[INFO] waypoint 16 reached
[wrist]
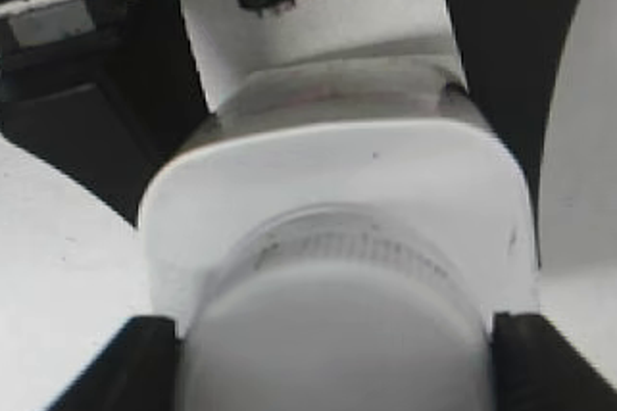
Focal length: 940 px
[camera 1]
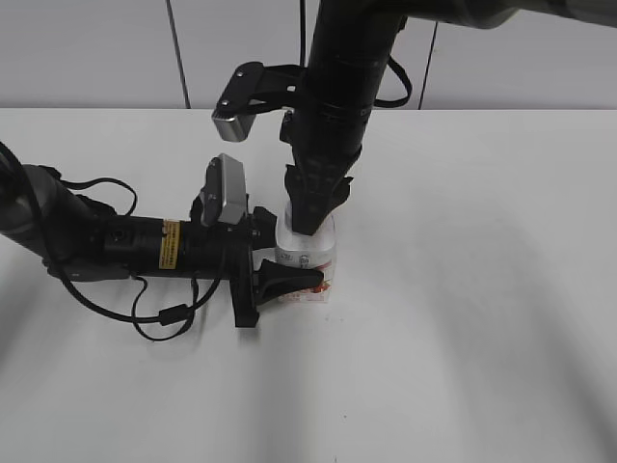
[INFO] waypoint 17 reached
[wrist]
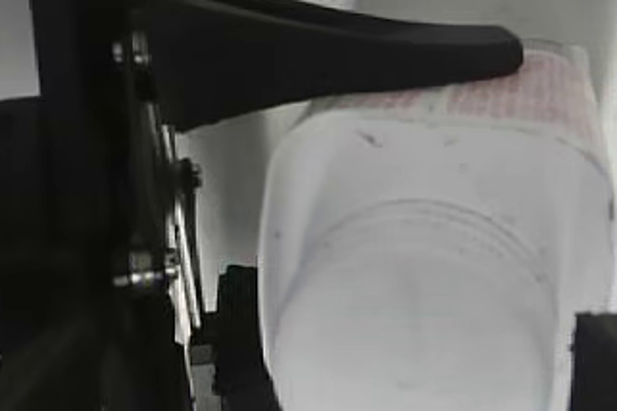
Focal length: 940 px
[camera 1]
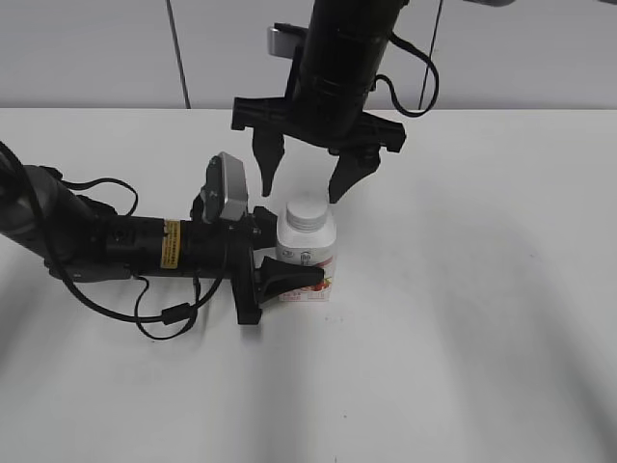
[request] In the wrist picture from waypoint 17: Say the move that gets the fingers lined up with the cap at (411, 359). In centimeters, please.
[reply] right: 1.0 / up: 0.2
